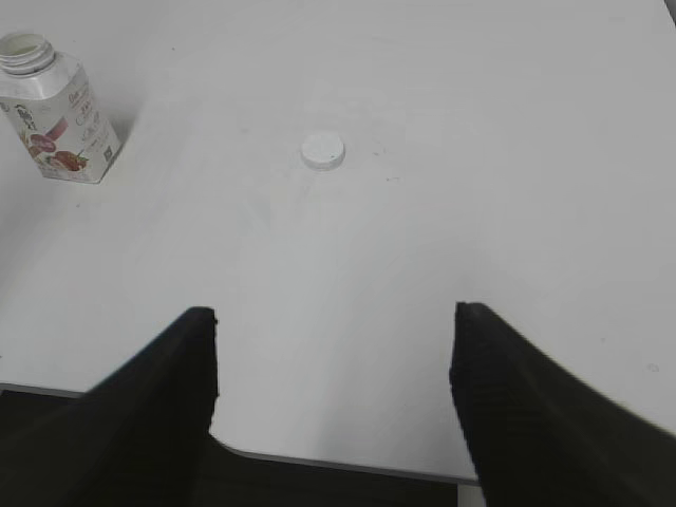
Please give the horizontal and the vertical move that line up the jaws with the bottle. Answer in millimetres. left: 213, up: 1
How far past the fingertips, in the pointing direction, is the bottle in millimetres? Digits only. 312
